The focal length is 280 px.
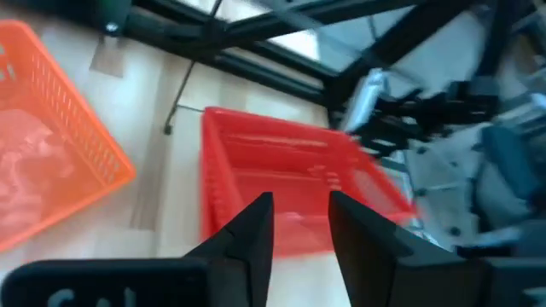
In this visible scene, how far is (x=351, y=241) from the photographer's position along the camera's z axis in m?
0.081

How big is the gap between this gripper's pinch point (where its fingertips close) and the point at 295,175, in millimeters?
196

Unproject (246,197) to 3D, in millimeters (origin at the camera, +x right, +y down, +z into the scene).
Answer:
(-27, 39, 265)

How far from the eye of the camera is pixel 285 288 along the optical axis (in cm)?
25.6

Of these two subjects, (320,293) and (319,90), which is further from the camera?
(319,90)

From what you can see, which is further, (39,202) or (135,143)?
(135,143)

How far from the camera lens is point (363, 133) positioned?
527mm

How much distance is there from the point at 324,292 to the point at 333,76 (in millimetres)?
310

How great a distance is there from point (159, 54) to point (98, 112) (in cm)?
10.8

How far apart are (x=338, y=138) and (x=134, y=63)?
0.244 metres

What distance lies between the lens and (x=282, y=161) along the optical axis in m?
0.290

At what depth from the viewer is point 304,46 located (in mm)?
481

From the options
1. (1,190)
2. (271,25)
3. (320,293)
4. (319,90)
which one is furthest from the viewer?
(319,90)

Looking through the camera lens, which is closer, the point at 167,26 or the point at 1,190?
the point at 1,190

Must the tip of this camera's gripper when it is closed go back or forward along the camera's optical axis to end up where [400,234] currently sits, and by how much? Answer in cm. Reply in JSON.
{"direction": "back", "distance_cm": 4.0}

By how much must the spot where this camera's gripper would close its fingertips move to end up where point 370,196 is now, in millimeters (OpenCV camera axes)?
(76, 18, 141)

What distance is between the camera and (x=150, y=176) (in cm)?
27.4

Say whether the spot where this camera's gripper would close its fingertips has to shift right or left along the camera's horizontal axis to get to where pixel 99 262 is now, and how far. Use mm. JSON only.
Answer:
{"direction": "left", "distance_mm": 33}

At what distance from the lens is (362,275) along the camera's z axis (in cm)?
7.5

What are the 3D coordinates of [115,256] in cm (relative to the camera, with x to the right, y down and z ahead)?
(-13.6, 8.5, 23.3)

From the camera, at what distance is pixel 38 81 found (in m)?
0.236

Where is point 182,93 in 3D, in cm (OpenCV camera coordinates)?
(-11.1, -7.5, 33.1)

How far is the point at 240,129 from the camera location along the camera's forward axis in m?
0.243

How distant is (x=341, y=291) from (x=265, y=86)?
28.4 cm

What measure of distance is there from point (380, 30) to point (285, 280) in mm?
316

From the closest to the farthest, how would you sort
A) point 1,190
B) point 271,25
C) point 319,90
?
point 1,190 < point 271,25 < point 319,90

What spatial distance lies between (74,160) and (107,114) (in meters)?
0.057
